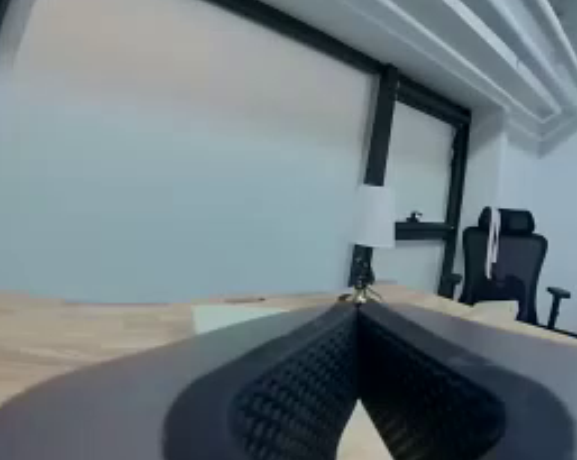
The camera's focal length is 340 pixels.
Of pixel <304, 117> and pixel <221, 66>, the camera is closer to pixel <221, 66>.
Measured from the camera, pixel <185, 205> is 126 centimeters away.
Ranking pixel <297, 39> and pixel <349, 12> by depth, the farther comes out as pixel <297, 39>.
distance from pixel <209, 48> to pixel <304, 117> is roughly 50 centimeters
